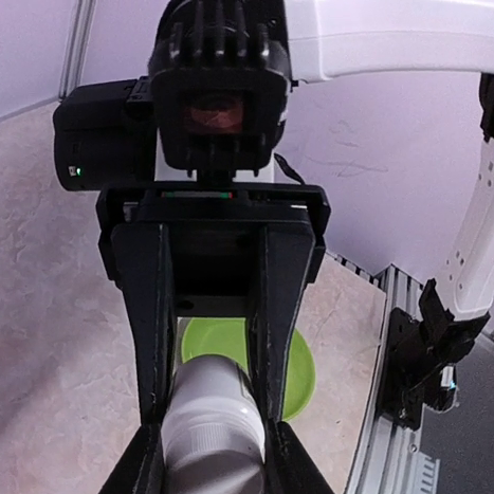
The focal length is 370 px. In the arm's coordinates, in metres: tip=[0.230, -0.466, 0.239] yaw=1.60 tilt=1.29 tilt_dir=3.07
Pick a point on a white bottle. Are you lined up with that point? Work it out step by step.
White bottle: pixel (213, 434)
Going straight down, the gripper lands at: (213, 439)
Offset right in the image ~ -0.002 m
Offset up in the image ~ -0.001 m
Image right, in the arm's axes = (cos(yaw), sin(yaw)) = (cos(1.60), sin(1.60)) = (-0.029, 1.000)
Image up, in the arm's axes = (-sin(yaw), cos(yaw)) = (-1.000, -0.029)
Move = offset right * image right + offset up * image up = -0.002 * (-0.029, 1.000) + (-0.001) * (-1.000, -0.029) = (0.001, -0.002) m
Goal = tip + move = (0.230, -0.466) + (0.001, -0.002) = (0.231, -0.468) m
Distance to move = sqrt(0.001**2 + (-0.002)**2) = 0.002 m
Lined up (within 0.02 m)? 0.002 < 0.02, so yes
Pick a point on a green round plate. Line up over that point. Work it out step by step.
Green round plate: pixel (205, 335)
Going straight down, the gripper lands at: (213, 439)
Offset right in the image ~ 0.065 m (as if seen from straight overhead; perspective puts the point's pixel left of the landing spot)
Offset up in the image ~ 0.193 m
Image right, in the arm's axes = (cos(yaw), sin(yaw)) = (cos(1.60), sin(1.60)) = (-0.029, 1.000)
Image up, in the arm's axes = (-sin(yaw), cos(yaw)) = (-1.000, -0.029)
Move = offset right * image right + offset up * image up = 0.065 * (-0.029, 1.000) + 0.193 * (-1.000, -0.029) = (-0.195, 0.059) m
Goal = tip + move = (0.230, -0.466) + (-0.195, 0.059) = (0.035, -0.407) m
Distance to move = sqrt((-0.195)**2 + 0.059**2) = 0.204 m
Lined up to begin with (within 0.02 m)? 0.204 >= 0.02, so no
